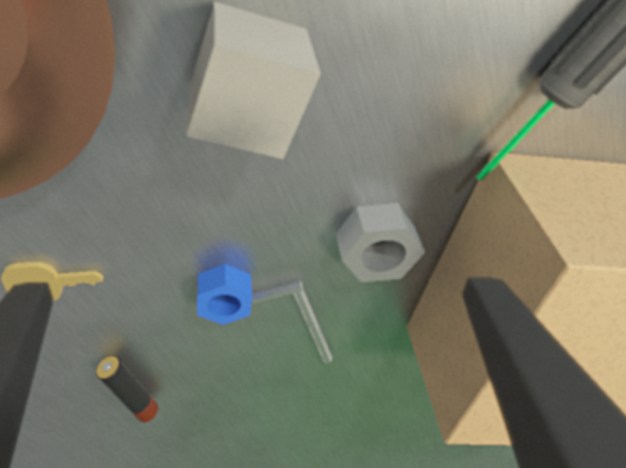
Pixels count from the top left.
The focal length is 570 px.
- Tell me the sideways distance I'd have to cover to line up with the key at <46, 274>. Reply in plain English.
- Approximately 9.6 centimetres left.
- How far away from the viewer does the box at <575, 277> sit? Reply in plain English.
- That's 19.3 centimetres.
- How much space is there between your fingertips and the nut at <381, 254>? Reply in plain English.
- 15.6 centimetres in a straight line.
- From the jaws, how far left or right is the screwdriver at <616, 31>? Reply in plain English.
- My estimate is 12.4 centimetres right.
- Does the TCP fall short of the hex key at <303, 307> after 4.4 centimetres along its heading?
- yes
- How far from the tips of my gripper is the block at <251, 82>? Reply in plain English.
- 7.6 centimetres away.
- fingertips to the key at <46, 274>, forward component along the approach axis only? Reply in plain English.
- 10.1 centimetres from the fingertips.
